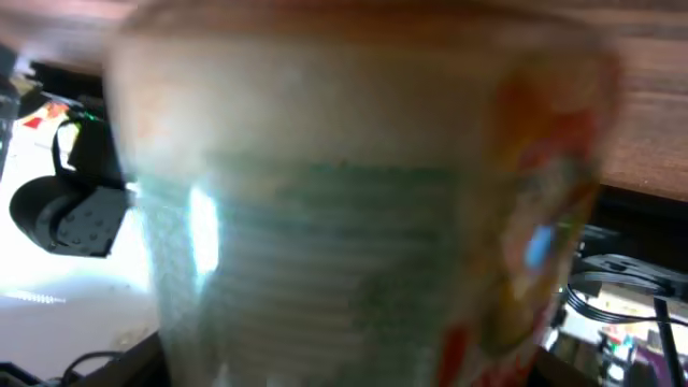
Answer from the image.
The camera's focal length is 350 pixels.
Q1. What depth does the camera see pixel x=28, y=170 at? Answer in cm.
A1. The range from the camera to pixel x=28, y=170 is 179.8 cm.

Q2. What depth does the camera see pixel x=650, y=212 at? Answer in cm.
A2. The range from the camera to pixel x=650, y=212 is 14.7 cm.

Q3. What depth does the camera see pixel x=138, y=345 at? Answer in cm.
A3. The range from the camera to pixel x=138, y=345 is 6.7 cm.

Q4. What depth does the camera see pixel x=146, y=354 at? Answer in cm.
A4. The range from the camera to pixel x=146, y=354 is 6.4 cm.

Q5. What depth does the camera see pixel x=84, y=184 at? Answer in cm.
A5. The range from the camera to pixel x=84, y=184 is 31.1 cm.

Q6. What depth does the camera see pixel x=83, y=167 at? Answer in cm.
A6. The range from the camera to pixel x=83, y=167 is 31.5 cm.

